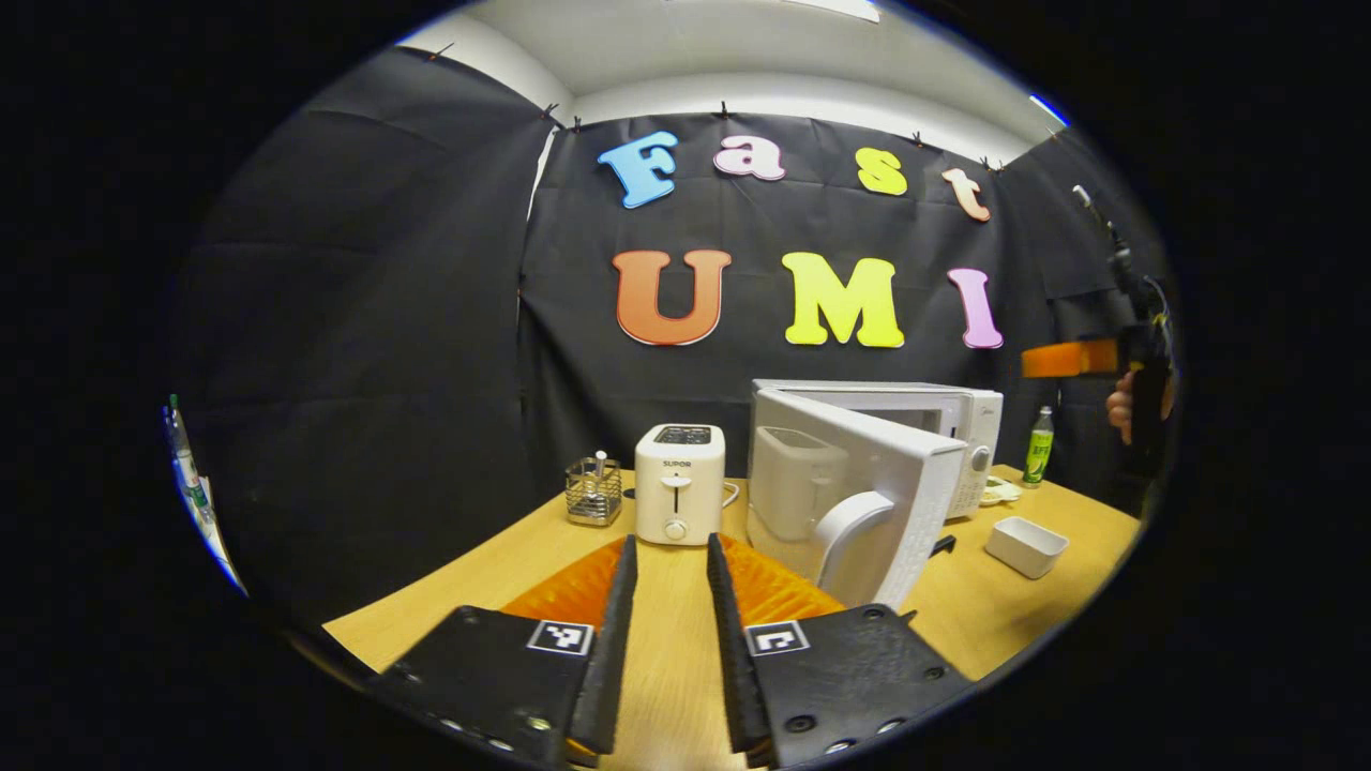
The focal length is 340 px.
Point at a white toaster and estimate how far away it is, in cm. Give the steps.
Position in the image: (678, 456)
Edge pixels: (635, 483), (722, 485)
Span in pixels = sqrt((722 - 635)^2 + (485 - 483)^2) = 87 px
Physical span: about 11.6 cm
Depth = focal length * physical span / span in pixels = 340 * 11.6 / 87 = 45.3 cm
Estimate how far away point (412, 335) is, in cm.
57.4
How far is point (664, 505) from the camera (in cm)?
43.4
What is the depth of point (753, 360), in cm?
87.2
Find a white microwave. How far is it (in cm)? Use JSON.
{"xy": [954, 410], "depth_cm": 38.1}
